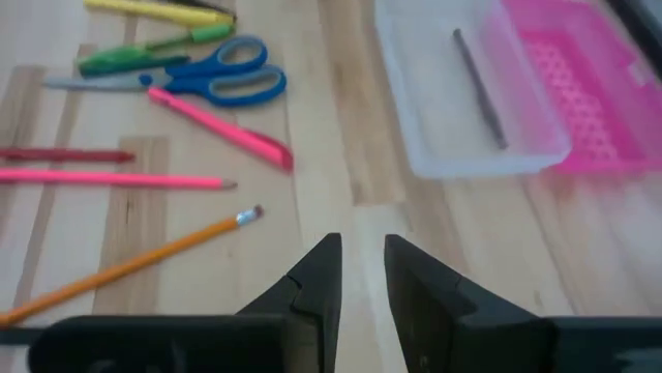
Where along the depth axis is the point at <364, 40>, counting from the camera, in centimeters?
34.8 centimeters.
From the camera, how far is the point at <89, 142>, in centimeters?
25.4 centimeters.
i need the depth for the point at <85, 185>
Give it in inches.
9.4 inches.
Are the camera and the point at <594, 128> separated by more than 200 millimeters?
Yes.
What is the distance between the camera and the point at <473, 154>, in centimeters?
29.9 centimeters.
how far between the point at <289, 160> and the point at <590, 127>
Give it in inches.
12.1 inches.
